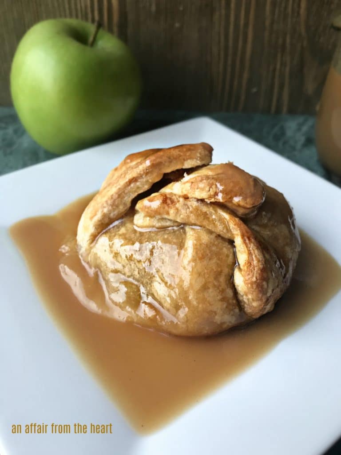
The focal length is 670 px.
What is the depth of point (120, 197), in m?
0.319
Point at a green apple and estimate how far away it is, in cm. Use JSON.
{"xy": [73, 84], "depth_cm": 39.1}
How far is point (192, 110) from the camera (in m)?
0.499
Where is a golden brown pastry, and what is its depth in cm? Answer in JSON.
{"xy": [188, 241], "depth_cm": 30.4}
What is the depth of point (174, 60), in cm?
46.9
